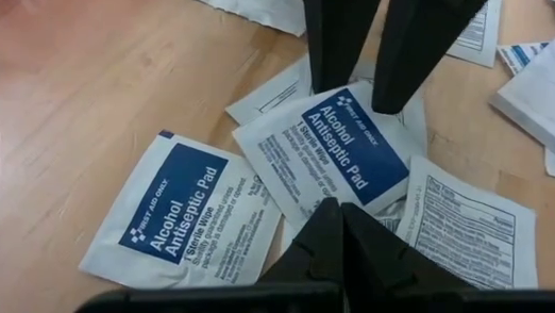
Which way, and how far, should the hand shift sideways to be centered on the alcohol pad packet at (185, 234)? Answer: Left: 4.9 cm
